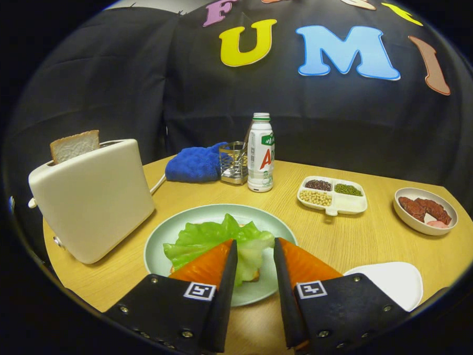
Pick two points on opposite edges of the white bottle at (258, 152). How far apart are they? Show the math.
True size ≈ 6.2 cm
Edges: (246, 152), (274, 152)
Size in the image = 274 - 246 = 28 px
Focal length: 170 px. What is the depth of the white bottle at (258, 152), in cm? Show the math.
Distance from the camera = focal length × true size / size in the image = 170 × 6.2 / 28 = 37.6 cm
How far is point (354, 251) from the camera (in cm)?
20.2
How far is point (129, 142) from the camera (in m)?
0.21
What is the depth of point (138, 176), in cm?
23.7
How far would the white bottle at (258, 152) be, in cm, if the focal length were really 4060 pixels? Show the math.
Distance from the camera = focal length × true size / size in the image = 4060 × 6.2 / 28 = 899.0 cm
